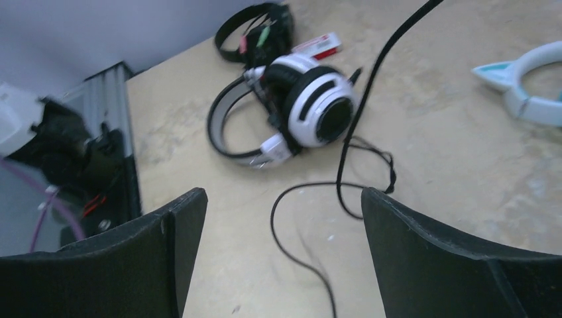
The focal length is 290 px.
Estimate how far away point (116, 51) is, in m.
0.601
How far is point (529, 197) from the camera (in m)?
0.313
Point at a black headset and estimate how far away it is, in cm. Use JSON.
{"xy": [268, 40], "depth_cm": 45.8}
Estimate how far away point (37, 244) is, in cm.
44.0
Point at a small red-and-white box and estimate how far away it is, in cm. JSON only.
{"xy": [323, 46], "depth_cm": 48.0}
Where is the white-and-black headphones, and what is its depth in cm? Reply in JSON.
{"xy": [303, 91], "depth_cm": 33.3}
